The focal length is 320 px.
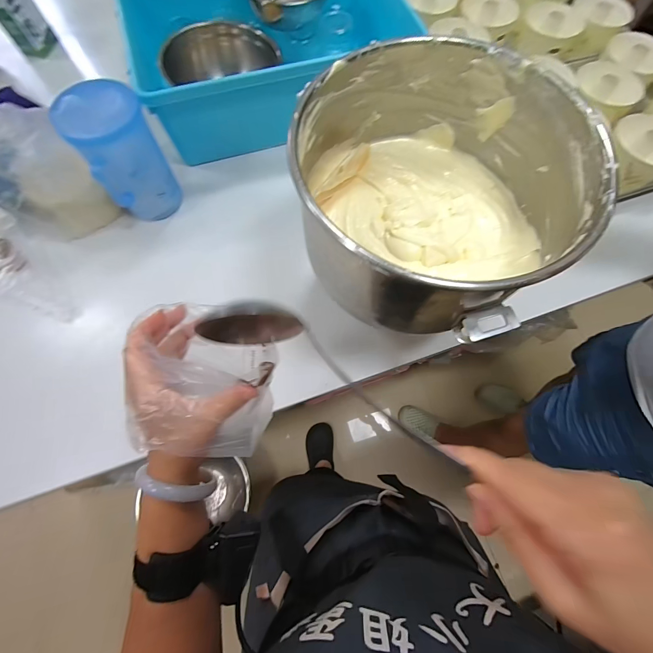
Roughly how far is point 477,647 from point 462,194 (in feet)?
1.74

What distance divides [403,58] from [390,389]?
121.3 centimetres

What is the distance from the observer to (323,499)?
0.56 metres

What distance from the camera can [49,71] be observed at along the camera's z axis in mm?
916

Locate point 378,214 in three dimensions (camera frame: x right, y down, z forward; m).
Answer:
(0.080, -0.174, 0.495)

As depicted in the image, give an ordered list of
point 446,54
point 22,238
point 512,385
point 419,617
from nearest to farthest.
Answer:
point 419,617 < point 446,54 < point 22,238 < point 512,385

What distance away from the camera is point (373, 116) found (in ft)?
1.61

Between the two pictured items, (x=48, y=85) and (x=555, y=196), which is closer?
(x=555, y=196)

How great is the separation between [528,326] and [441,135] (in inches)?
23.53

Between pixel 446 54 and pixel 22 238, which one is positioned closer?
pixel 446 54

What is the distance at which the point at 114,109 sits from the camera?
523 mm

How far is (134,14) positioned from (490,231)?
2.954 feet

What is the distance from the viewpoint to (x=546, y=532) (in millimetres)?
154

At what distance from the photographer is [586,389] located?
70.1 centimetres

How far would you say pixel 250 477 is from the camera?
3.946 ft

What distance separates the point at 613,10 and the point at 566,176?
90.5 centimetres

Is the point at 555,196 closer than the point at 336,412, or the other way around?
the point at 555,196

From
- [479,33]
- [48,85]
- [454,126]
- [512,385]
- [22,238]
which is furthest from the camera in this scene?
[512,385]

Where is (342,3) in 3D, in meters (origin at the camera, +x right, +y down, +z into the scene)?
(0.041, -0.801, 0.792)

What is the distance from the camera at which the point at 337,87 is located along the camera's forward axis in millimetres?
414

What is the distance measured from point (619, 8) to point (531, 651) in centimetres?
137.9

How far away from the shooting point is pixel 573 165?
0.40 meters

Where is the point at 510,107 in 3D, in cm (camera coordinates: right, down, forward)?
(25.7, -30.6, 44.6)
